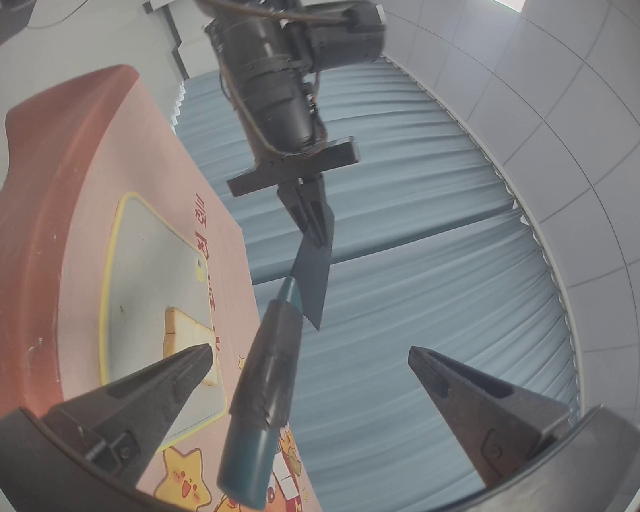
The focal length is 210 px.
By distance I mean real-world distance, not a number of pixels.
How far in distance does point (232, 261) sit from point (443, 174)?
65.47 inches

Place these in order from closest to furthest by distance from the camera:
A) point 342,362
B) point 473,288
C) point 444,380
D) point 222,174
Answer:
1. point 444,380
2. point 342,362
3. point 473,288
4. point 222,174

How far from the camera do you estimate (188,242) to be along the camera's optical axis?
0.967 ft

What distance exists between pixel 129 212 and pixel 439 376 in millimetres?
284

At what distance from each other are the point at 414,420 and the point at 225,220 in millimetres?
1331

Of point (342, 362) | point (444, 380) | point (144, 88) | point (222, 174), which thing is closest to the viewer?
point (444, 380)

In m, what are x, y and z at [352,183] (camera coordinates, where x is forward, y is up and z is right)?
(1.373, 0.494, 0.221)

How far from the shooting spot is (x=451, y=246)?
4.120ft

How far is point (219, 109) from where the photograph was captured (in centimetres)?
170.3

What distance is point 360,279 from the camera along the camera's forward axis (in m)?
1.181

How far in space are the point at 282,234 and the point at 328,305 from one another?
498 mm

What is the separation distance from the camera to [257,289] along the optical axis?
3.598 feet

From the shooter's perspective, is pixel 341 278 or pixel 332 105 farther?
pixel 332 105

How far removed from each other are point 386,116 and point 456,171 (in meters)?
0.804

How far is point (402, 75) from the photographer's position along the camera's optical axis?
2.025 meters

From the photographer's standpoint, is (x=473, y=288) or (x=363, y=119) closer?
(x=473, y=288)

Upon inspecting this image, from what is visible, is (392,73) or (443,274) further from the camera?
(392,73)

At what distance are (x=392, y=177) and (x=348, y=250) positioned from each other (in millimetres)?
668

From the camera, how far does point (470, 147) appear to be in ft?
5.209

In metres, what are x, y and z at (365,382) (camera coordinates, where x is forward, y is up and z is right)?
(1.004, -0.668, 0.242)

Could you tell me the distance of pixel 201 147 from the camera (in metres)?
1.520

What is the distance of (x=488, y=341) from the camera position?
3.487ft

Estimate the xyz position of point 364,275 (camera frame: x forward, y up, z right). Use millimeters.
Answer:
(1192, -111, 253)
